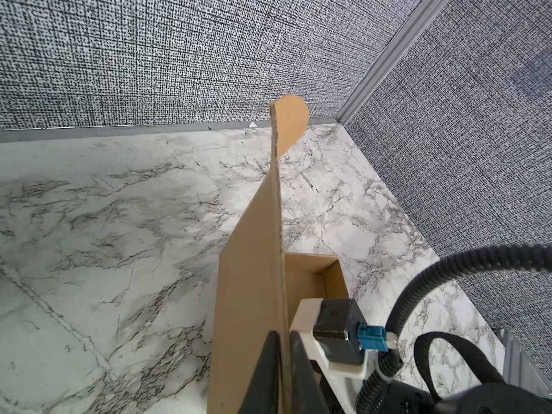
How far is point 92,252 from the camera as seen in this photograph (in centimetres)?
24.9

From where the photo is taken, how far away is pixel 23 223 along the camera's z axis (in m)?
0.234

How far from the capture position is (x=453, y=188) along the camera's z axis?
1.975ft

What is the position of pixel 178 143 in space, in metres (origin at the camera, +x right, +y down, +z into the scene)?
(-0.156, -0.095, 0.375)

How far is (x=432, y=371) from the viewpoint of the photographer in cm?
39.5

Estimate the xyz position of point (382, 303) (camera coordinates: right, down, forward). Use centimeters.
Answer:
(19.6, 16.6, 41.9)

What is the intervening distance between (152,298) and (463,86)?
740 mm

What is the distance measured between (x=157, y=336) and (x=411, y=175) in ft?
2.293

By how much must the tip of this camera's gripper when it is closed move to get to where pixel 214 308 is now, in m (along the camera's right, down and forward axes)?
(-0.075, 0.062, 0.182)

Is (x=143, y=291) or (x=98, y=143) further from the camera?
(x=98, y=143)

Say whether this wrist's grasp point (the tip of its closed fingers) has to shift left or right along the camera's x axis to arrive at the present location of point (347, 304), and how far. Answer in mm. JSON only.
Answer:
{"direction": "right", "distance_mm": 48}

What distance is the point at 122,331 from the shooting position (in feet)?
0.750

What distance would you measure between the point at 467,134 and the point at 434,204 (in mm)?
181

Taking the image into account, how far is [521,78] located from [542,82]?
0.109 feet

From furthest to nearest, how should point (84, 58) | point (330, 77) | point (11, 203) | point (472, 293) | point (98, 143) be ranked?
point (472, 293) → point (330, 77) → point (98, 143) → point (84, 58) → point (11, 203)

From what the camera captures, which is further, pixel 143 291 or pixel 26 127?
pixel 26 127

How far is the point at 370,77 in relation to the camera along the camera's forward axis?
661mm

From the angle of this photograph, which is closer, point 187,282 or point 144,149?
point 187,282

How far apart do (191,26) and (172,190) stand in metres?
0.210

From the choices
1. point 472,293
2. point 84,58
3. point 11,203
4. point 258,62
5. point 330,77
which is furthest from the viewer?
point 472,293

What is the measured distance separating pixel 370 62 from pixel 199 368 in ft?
2.386

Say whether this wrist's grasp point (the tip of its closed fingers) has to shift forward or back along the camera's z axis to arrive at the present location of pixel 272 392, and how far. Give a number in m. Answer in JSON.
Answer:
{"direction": "back", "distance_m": 0.033}

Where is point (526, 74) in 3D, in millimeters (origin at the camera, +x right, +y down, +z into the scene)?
(515, -257, 471)

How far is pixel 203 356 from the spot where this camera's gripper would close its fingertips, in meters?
0.200

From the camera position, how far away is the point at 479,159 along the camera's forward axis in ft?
1.816

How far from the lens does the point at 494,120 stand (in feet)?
1.706

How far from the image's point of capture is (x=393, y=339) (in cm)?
14.9
